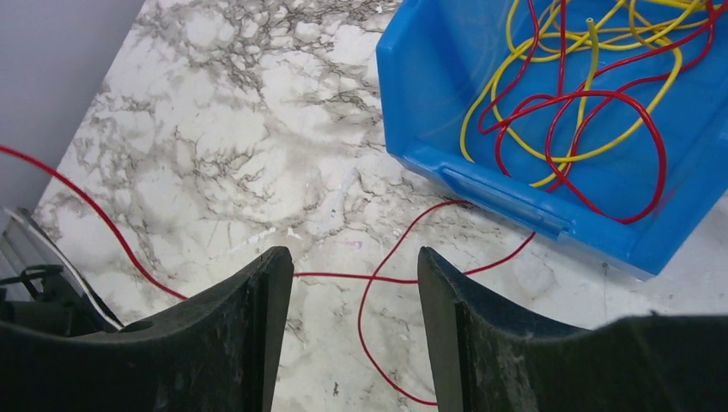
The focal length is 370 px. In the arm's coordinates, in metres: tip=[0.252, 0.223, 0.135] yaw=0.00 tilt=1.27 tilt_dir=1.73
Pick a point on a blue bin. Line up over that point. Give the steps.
Blue bin: pixel (440, 49)
Going straight down, the gripper lands at: (440, 291)
Gap right in the image ≈ 0.034 m
Gap up in the image ≈ 0.124 m
Image right, in the arm's axes = (cos(yaw), sin(yaw)) = (cos(0.00), sin(0.00)) = (1.000, 0.000)
Image up, in the arm's axes = (-sin(yaw), cos(yaw)) = (0.000, 1.000)
Move = gap right × image right + gap up × image up = 0.034 × (1.000, 0.000) + 0.124 × (0.000, 1.000) = (0.034, 0.124) m
New position = tip + move = (0.252, 0.223) + (0.034, 0.124) = (0.286, 0.347) m
Length of the move = √(0.034² + 0.124²) = 0.129 m
Lined up already (within 0.02 m)? 0.129 ≥ 0.02, so no
